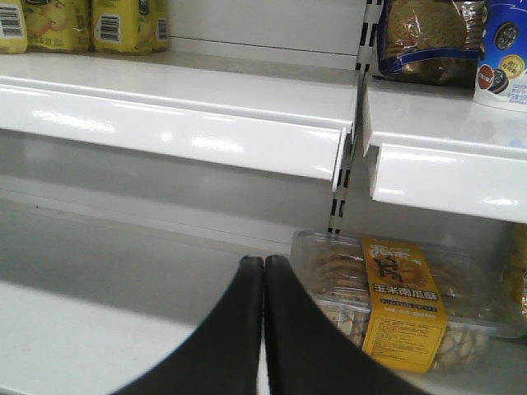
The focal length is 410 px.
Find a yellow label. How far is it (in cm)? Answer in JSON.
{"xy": [407, 327], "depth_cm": 40.7}
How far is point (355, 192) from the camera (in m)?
0.60
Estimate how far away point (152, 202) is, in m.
0.70
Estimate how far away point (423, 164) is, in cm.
19.4
